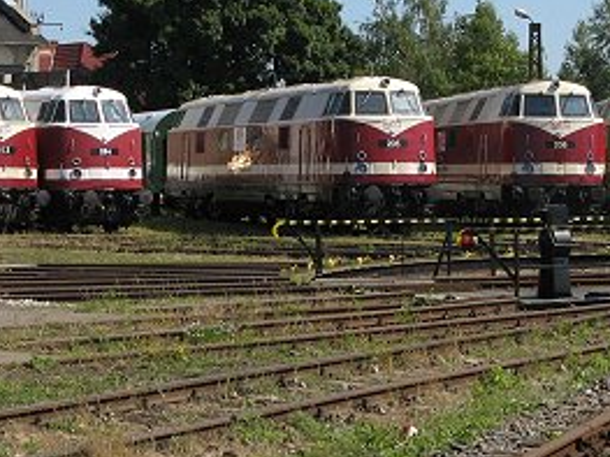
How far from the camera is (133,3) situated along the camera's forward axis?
6046cm

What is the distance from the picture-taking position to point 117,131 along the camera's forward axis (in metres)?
37.5

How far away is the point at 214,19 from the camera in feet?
196

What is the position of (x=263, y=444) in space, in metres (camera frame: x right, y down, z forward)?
(-0.28, 1.45, 11.64)

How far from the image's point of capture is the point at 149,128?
163 ft

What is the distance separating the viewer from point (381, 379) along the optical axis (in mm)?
14998

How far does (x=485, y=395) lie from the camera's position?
1423 centimetres

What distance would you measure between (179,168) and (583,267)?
65.9 ft

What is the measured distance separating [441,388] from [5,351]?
4.22m

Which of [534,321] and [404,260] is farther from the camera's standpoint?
[404,260]

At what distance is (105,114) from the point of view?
37894mm

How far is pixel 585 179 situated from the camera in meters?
36.7

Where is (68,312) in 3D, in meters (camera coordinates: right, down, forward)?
(-2.77, 0.98, 20.09)

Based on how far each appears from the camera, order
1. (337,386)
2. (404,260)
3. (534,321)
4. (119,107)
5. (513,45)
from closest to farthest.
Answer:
1. (337,386)
2. (534,321)
3. (404,260)
4. (119,107)
5. (513,45)

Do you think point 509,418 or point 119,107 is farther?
point 119,107

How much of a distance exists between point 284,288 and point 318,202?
13297mm

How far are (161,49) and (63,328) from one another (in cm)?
4390

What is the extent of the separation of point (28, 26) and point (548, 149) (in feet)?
58.4

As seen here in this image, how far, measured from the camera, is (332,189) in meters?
35.3

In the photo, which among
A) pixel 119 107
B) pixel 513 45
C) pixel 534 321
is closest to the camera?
pixel 534 321

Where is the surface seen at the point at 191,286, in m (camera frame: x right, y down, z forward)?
(-1.51, 0.77, 22.81)

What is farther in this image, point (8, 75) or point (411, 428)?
point (8, 75)

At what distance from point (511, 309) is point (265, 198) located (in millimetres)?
18270
